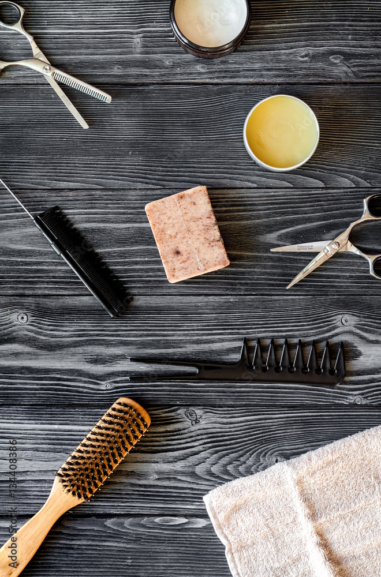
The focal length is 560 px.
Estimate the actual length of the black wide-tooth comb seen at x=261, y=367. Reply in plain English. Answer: About 213 millimeters, I think.
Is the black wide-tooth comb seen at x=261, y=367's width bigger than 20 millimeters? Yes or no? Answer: yes
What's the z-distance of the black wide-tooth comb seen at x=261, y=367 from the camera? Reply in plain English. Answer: The camera is 558 millimeters from the black wide-tooth comb seen at x=261, y=367.
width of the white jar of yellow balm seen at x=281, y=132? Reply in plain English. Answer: 74 millimeters, roughly.
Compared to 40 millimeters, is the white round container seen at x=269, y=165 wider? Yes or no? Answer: yes
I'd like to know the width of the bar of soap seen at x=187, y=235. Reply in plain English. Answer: I'd estimate 61 millimeters.
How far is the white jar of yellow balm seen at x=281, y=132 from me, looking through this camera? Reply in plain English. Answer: I'd say 534 millimeters.
